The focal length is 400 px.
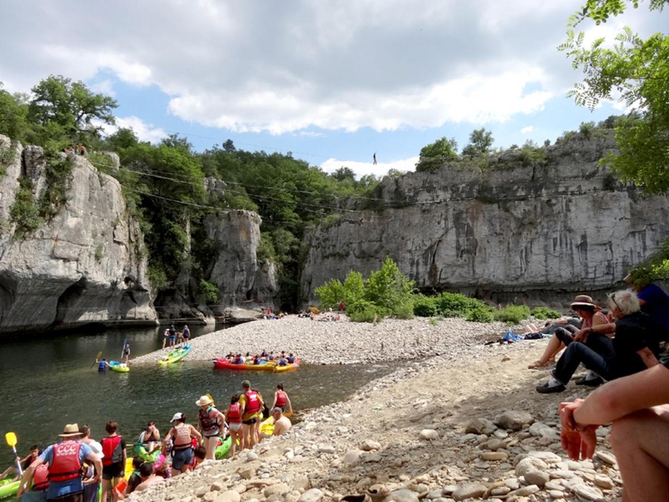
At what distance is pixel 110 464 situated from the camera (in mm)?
7301

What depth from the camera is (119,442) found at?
24.6ft

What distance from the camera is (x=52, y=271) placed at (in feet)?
93.2

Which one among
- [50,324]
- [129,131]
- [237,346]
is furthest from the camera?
[129,131]

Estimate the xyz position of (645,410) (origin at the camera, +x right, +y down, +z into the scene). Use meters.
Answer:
(1.27, 0.65, 1.63)

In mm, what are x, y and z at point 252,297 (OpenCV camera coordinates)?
(-10471, 5927, 50906)

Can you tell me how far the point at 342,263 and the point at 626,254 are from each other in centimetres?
3078

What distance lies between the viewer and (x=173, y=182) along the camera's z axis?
1838 inches

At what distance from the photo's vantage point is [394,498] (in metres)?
3.26

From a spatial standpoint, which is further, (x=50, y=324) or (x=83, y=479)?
(x=50, y=324)

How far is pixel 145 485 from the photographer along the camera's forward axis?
725cm

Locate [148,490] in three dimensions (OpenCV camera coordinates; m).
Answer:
(-3.14, 4.03, 6.73)

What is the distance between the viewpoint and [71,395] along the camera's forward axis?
1513cm

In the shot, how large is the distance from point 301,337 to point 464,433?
2015 centimetres

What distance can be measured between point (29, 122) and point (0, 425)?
106 feet

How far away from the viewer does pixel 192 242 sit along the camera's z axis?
1902 inches

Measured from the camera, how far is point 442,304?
111ft

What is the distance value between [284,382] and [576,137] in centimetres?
4333

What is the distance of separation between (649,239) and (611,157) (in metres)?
42.7

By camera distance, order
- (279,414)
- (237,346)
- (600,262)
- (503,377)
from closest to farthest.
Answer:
(503,377), (279,414), (237,346), (600,262)

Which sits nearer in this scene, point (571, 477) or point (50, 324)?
point (571, 477)

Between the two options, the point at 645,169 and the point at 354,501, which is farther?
the point at 645,169

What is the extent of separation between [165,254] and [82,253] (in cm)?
1334
